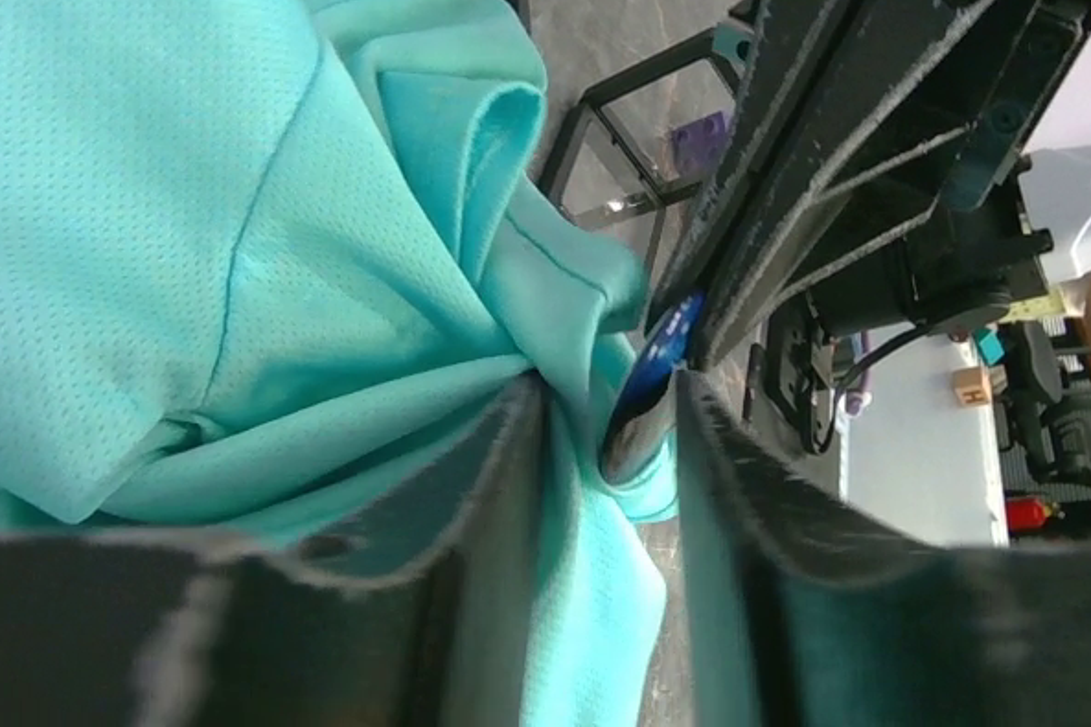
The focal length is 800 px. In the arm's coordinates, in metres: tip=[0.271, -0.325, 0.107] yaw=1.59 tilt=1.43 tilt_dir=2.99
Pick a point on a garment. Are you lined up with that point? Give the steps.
Garment: at (208, 262)
Going straight down, the gripper lands at: (609, 387)
Gap right in the picture ≈ -0.063 m
Gap up in the picture ≈ 0.009 m
Picture right, in the arm's axes = (cos(yaw), sin(yaw)) = (cos(1.59), sin(1.59)) = (-0.019, 1.000)
Picture up, in the arm's axes = (-sin(yaw), cos(yaw)) = (-1.000, -0.019)
Move = gap right · picture right + gap up · picture up = -0.063 · (-0.019, 1.000) + 0.009 · (-1.000, -0.019) = (-0.008, -0.063) m
Goal = tip + move = (0.271, -0.325) + (-0.008, -0.063) = (0.263, -0.388) m
Distance to move = √((-0.008)² + (-0.063)²) = 0.064 m
Lined up (within 0.02 m)? 0.064 ≥ 0.02, so no
